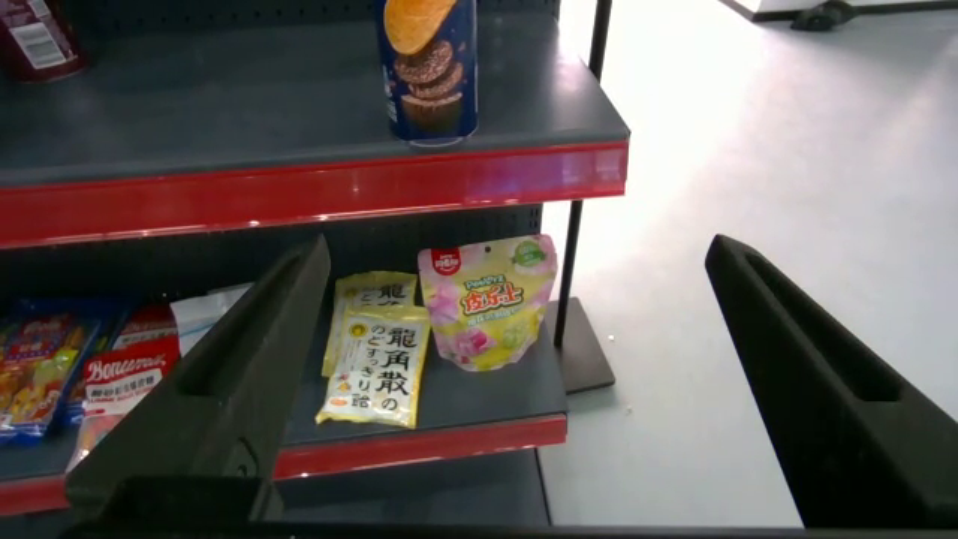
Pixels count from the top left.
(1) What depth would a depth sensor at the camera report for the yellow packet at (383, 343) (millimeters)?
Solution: 729 millimeters
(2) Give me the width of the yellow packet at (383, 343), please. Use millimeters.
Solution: 120 millimeters
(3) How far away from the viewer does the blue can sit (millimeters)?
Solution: 294 millimeters
